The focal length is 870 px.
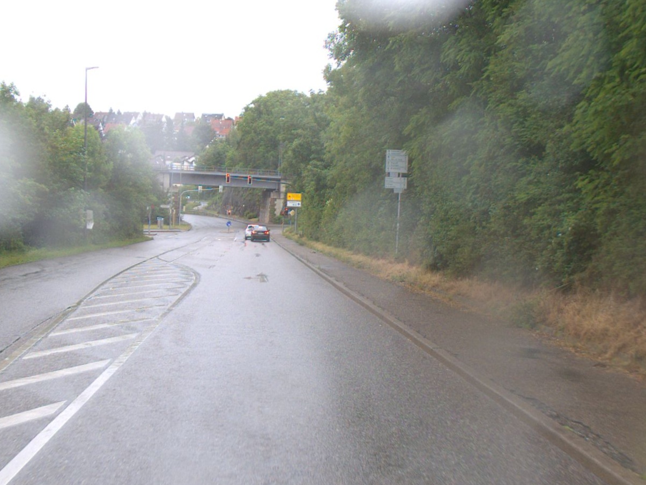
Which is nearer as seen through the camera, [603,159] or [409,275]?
[603,159]

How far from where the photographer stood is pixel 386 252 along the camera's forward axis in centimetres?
3542

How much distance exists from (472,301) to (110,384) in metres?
11.5

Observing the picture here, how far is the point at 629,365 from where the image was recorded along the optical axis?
1042 cm

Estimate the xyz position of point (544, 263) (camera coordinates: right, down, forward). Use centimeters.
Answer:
(335, 29, 1329)

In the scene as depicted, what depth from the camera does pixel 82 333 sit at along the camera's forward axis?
12309 mm

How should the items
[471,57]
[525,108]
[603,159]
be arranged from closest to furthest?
1. [603,159]
2. [525,108]
3. [471,57]

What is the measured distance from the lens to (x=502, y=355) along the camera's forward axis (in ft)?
34.3

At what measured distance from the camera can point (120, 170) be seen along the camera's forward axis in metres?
65.0

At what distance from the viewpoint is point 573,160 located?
13.9 m

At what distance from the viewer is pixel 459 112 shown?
20.0m

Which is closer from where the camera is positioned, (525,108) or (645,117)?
(645,117)

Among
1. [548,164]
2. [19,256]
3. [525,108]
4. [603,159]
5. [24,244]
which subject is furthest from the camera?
[24,244]

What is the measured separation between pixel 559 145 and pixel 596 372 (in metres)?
5.40

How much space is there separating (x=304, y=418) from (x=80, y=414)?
5.95 feet

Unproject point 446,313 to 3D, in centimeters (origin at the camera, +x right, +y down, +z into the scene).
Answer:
(222, 121, 1572)

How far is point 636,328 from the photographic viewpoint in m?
11.2

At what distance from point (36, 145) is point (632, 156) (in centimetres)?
3627

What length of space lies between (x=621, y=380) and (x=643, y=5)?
474cm

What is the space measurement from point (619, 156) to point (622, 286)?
5.61ft

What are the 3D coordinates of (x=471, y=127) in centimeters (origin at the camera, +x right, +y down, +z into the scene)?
(338, -250, 1998)

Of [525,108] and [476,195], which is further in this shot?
[476,195]

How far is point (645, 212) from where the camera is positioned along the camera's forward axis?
11.8 metres
